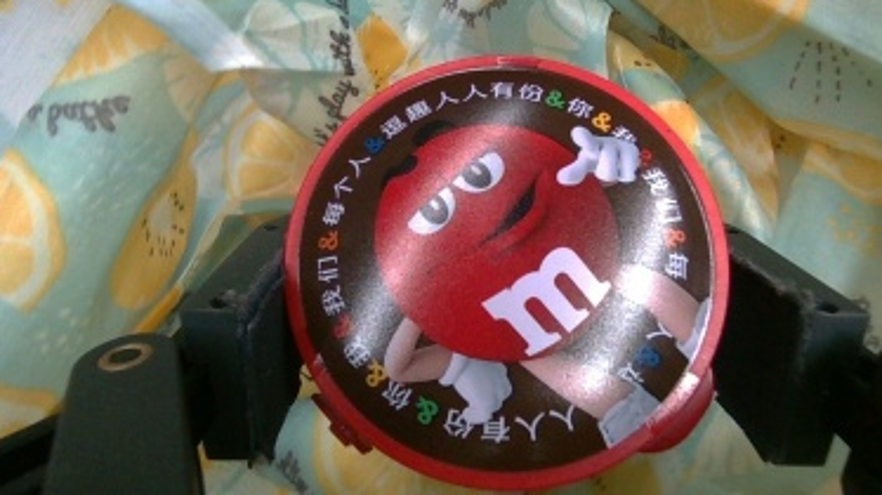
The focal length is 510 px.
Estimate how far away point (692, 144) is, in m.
0.12
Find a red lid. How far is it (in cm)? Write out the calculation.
Position in the image: (505, 253)
Endpoints: (288, 273), (725, 273)
Size in pixels = 725 - 288 = 437 px
True size ~ 5.5 cm
Distance from the camera = focal length * true size / size in pixels = 510 * 5.5 / 437 = 6.4 cm
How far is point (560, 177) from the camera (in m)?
0.07
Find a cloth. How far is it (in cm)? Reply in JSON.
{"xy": [168, 55], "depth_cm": 9.1}
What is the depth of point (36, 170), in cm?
8.7
